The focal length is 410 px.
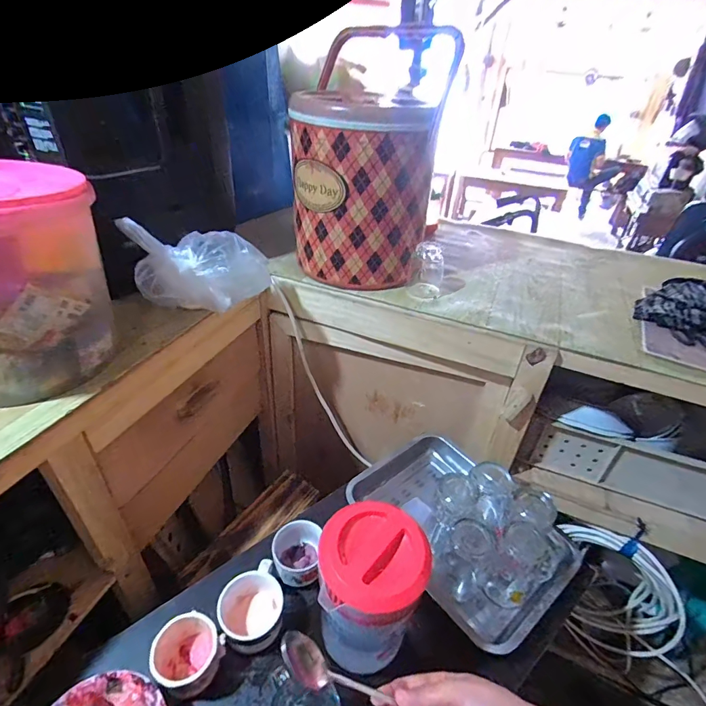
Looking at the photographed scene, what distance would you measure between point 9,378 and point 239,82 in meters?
0.90

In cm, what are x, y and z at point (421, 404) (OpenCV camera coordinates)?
(15.3, 11.4, 91.9)

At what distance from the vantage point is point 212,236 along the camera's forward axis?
711mm

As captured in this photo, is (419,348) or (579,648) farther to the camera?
(579,648)

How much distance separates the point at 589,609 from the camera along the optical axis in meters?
1.03

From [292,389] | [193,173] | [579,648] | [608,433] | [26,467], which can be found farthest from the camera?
[579,648]

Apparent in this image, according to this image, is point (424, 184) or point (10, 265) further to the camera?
point (424, 184)

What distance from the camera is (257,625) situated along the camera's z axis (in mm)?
591

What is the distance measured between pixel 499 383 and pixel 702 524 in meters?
0.51

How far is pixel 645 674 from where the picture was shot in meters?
1.13

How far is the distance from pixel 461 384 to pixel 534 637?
0.87 metres

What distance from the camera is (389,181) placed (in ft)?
2.33

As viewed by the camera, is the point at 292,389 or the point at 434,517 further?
the point at 292,389

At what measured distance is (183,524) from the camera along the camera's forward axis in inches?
35.66

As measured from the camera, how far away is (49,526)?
2.240ft

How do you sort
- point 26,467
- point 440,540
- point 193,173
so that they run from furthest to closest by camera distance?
point 193,173
point 440,540
point 26,467

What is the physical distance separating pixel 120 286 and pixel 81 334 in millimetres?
181

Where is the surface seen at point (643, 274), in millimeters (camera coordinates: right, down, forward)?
(651, -176, 929)

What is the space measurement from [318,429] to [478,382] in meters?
0.46

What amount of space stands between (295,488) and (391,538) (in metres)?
0.47

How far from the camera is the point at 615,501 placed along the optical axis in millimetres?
874

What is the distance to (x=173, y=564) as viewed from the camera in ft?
2.89

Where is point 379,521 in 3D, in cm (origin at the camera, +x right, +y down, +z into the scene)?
(3.1, 20.2, 49.6)
